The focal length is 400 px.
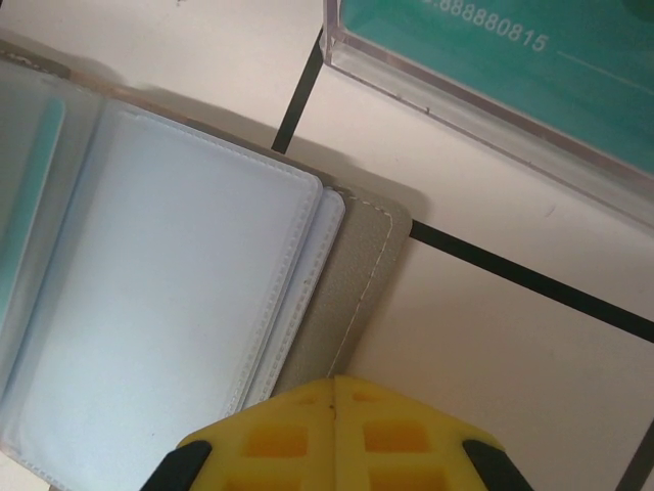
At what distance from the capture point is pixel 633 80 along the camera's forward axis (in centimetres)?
6.3

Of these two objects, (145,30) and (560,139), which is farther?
(145,30)

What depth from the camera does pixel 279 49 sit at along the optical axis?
3.89 inches

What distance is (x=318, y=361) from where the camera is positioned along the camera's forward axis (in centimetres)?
9.3

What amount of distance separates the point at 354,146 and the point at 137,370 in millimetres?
75

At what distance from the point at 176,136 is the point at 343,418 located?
0.235 ft

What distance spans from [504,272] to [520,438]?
36mm

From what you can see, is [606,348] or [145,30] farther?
[145,30]

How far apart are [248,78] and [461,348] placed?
8.2cm

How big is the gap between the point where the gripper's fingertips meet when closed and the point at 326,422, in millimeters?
25

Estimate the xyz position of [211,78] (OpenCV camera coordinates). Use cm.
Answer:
(-3.0, -4.4, 10.3)

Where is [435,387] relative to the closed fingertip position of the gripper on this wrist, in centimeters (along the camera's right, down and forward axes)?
(2.3, -0.3, -0.2)

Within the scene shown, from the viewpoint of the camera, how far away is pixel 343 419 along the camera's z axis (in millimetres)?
70

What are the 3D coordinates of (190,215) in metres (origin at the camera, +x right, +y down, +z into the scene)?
(-0.032, -0.008, 0.093)

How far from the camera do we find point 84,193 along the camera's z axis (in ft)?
0.324

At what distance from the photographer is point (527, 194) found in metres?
0.087

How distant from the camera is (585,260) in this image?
0.276 ft

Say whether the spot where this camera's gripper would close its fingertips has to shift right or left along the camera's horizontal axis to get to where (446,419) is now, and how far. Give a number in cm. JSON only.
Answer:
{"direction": "right", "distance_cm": 1.9}

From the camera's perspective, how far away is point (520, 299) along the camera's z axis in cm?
8.7

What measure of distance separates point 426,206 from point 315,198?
25 mm

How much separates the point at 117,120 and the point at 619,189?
0.113 meters

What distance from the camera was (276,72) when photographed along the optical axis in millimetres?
99

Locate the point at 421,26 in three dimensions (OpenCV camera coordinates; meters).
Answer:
(0.018, -0.042, 0.076)

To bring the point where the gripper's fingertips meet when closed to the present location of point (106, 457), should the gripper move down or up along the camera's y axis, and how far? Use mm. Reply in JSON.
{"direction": "down", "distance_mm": 17}
